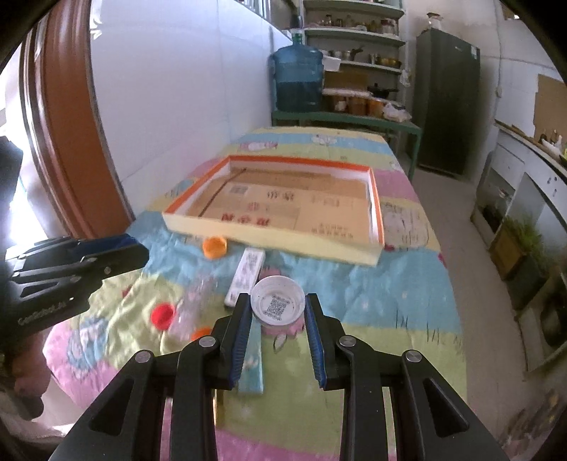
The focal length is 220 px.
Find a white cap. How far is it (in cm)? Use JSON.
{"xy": [278, 306], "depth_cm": 12.1}
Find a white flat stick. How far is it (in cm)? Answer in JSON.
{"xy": [245, 275], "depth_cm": 22.7}
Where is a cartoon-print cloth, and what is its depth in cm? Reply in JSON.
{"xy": [389, 283], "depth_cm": 21.8}
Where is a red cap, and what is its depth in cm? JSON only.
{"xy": [162, 315], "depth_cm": 19.3}
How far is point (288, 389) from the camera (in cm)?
14.7
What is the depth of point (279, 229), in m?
0.242
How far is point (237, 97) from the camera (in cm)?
63.2
